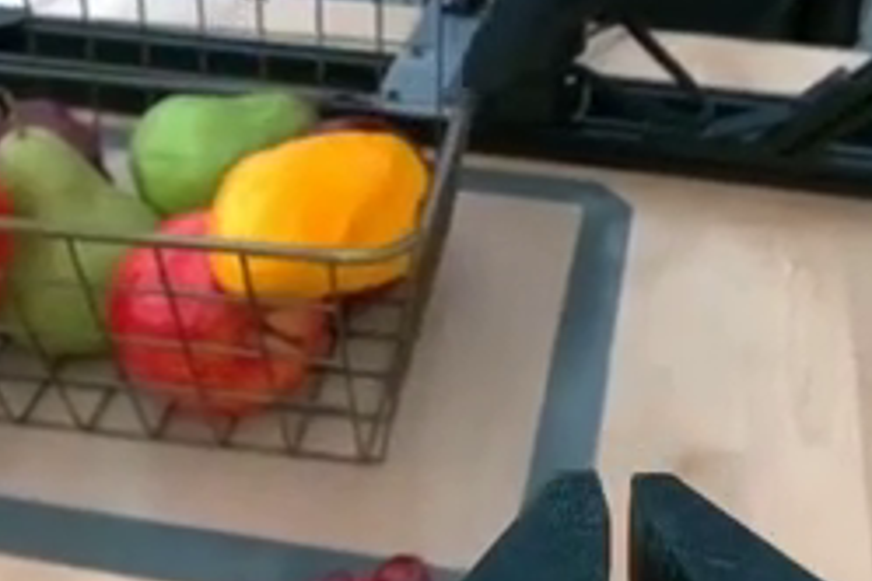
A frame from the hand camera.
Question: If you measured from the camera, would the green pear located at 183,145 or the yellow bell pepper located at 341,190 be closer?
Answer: the yellow bell pepper

